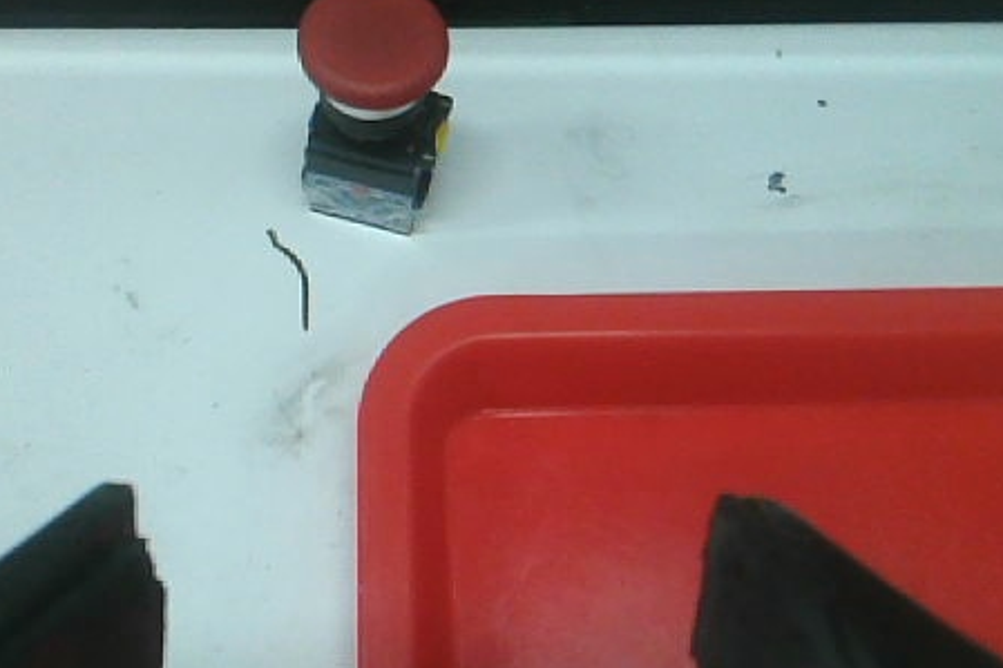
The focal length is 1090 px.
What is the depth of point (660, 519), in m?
0.302
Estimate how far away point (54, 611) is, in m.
0.088
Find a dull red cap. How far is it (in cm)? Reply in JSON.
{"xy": [369, 32], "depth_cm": 27.6}
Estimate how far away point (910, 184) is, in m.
0.351
